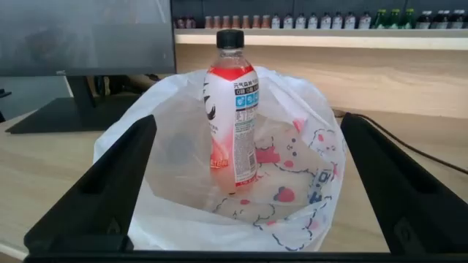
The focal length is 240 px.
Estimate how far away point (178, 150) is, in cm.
32.3
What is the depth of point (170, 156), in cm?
31.3
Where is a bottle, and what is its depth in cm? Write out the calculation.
Pixel: (231, 106)
Endpoints: (206, 111), (255, 111)
Span in pixels = 255 - 206 = 49 px
True span ≈ 5.2 cm
Distance = focal length · true span / span in pixels = 240 · 5.2 / 49 = 25.5 cm
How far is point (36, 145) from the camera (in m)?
0.452
